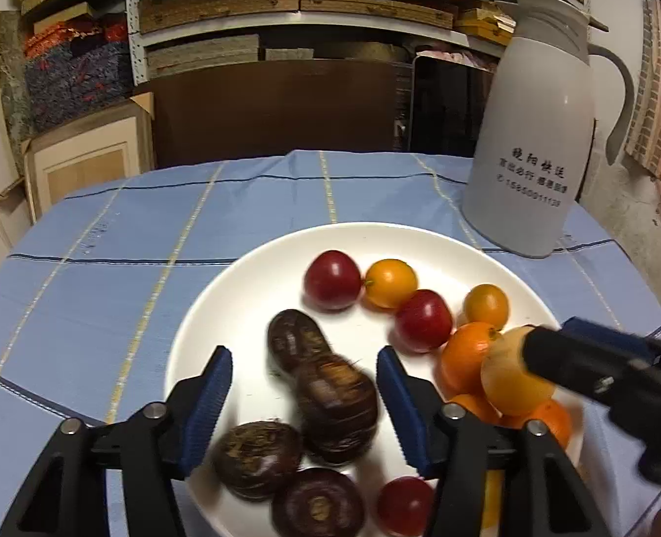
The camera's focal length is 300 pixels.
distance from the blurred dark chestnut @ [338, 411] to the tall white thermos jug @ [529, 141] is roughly 29.2 cm
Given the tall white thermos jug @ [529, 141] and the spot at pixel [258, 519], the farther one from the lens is the tall white thermos jug @ [529, 141].
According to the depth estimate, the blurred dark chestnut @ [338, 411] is 11.9 cm from the camera.
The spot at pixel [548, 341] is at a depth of 8.6 cm.
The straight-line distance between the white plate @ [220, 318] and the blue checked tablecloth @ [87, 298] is 15.7 cm.
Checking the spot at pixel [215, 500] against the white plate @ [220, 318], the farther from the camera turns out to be the white plate @ [220, 318].
